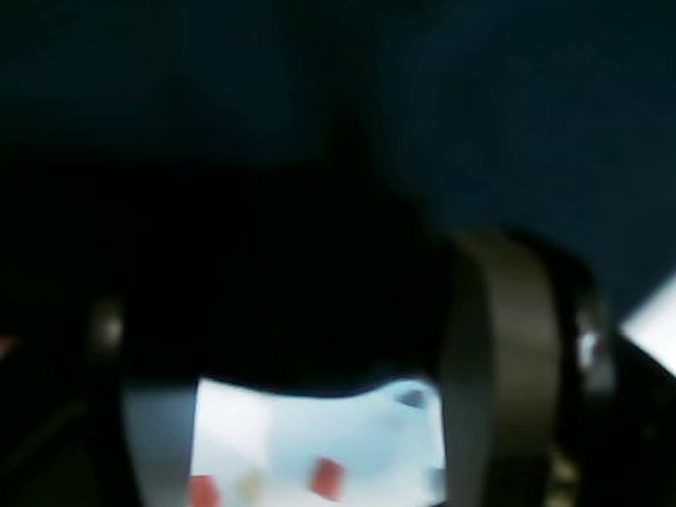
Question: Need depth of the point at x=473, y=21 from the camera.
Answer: I'd estimate 14.4 centimeters.

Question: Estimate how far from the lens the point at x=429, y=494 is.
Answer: Around 16.8 centimeters.

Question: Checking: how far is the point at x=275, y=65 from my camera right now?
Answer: Maybe 13.8 centimeters.

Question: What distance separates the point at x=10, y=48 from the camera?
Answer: I'd say 12.8 centimeters.

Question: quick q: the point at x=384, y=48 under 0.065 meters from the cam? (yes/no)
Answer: no

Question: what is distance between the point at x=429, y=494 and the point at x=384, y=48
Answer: Somewhere around 9.2 centimeters.

